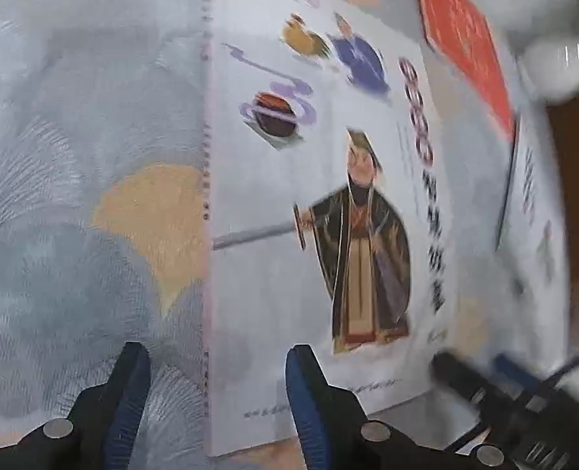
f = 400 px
(1) Do you think point (6, 235) or point (231, 378) is closer to the camera?
Solution: point (6, 235)
(2) Given 10 inches, is point (387, 280) nearer the camera than that? Answer yes or no.
Solution: yes
(3) Identify the one closer to the camera: point (334, 62) or point (128, 287).
Solution: point (128, 287)
(4) How far would I have to move to get from point (334, 62) to point (110, 351) in a straight line?
Solution: 6.9 inches
(5) Camera-to-point (110, 351) range?
Solution: 4.2 inches
(6) Range to point (365, 344)?
Solution: 6.9 inches
